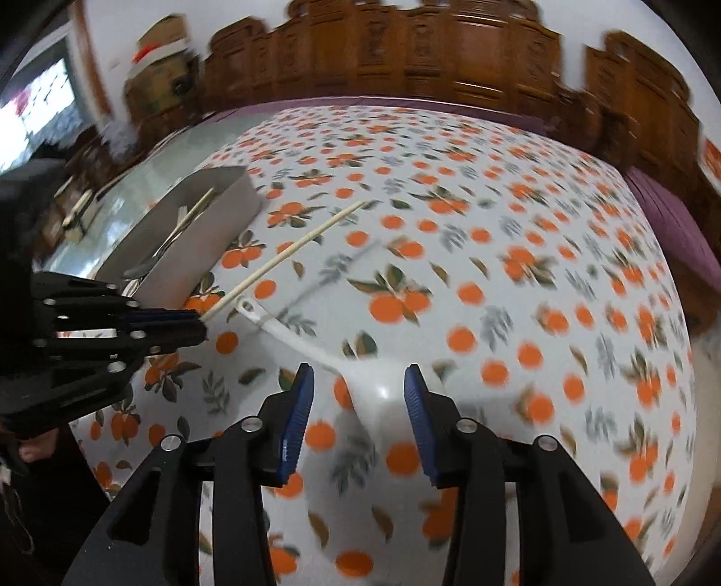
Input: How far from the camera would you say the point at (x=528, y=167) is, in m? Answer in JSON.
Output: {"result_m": 0.327}
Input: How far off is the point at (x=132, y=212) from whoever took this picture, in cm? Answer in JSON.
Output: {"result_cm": 41.3}
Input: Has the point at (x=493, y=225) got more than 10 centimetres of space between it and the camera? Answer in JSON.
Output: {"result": true}
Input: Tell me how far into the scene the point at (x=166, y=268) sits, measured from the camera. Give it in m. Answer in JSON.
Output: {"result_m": 0.204}
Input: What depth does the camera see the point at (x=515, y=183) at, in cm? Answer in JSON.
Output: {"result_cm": 29.7}
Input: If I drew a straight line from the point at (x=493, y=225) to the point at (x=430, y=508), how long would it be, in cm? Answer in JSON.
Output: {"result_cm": 25.3}
